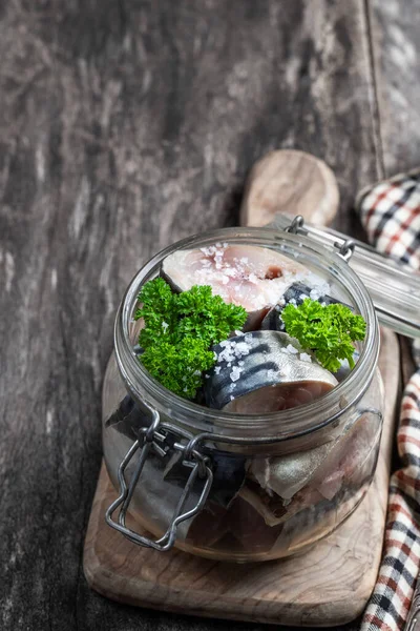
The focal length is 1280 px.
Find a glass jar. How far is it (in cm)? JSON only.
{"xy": [242, 452], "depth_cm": 49.5}
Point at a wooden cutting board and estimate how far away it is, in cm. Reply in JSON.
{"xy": [277, 581], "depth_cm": 54.6}
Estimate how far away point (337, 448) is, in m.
0.513
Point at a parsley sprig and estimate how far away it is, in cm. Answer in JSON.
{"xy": [183, 332], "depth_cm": 50.1}
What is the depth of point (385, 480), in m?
0.587
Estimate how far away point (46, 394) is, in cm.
63.1
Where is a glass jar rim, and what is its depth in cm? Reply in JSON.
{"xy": [251, 422], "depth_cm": 48.2}
